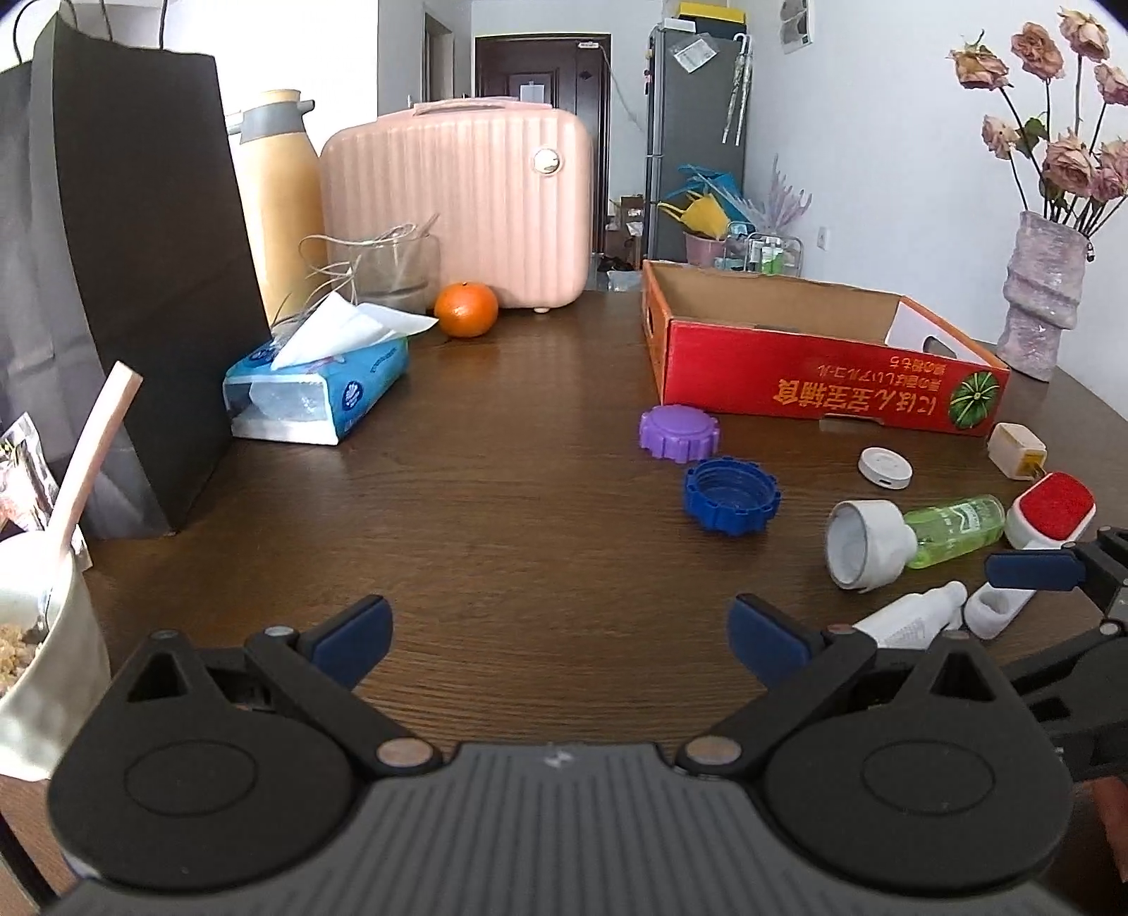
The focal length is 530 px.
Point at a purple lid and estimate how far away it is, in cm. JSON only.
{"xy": [679, 434], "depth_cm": 33.0}
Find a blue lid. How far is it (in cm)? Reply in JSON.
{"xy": [738, 491], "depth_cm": 29.2}
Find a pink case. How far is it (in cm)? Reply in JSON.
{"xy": [503, 170], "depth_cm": 48.4}
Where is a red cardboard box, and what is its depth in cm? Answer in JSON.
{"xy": [734, 342], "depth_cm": 35.3}
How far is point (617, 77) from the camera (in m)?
3.640
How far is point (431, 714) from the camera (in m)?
0.185
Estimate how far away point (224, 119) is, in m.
0.312
